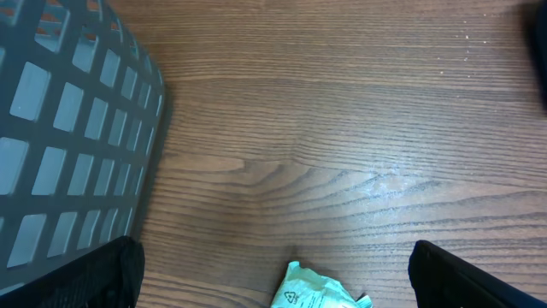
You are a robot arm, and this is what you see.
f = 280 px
the green packet at pixel x=308, y=290 side-to-side offset:
3.0 cm right
